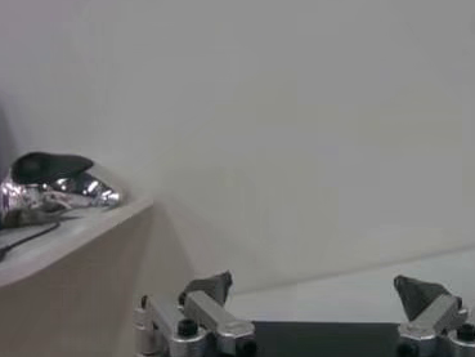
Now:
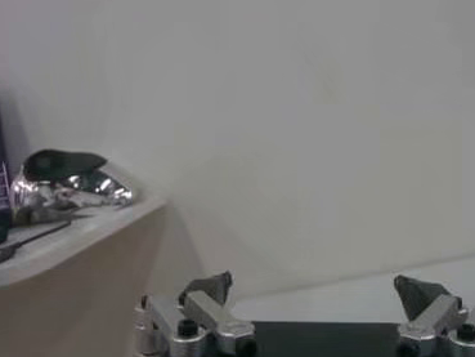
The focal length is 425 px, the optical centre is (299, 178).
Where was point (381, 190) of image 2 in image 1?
[363, 189]
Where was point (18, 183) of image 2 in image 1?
[6, 186]
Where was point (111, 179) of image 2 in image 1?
[98, 181]
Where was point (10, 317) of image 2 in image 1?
[1, 317]
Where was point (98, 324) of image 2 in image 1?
[88, 322]
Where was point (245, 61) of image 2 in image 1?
[229, 64]
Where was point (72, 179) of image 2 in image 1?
[60, 182]
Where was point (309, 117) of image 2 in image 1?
[292, 119]
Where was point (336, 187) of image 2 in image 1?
[319, 186]
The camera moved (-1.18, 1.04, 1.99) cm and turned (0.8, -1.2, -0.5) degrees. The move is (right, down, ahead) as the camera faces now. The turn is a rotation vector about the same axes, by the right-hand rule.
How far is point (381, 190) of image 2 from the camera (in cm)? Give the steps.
In image 1: (363, 189)
Lens distortion: small
Corrected for the turn = (363, 189) rotated by (-0.8, 1.2, 0.5) degrees = (372, 196)
Shift in x = 372 - 381 = -9 px, too small to triangulate
Depth by eye ~ 69.0 cm
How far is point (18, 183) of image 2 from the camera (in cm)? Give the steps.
In image 1: (6, 186)
Lens distortion: small
Corrected for the turn = (6, 186) rotated by (-0.8, 1.2, 0.5) degrees = (19, 189)
Shift in y = 189 - 183 = 6 px, too small to triangulate
Depth by eye ~ 65.0 cm
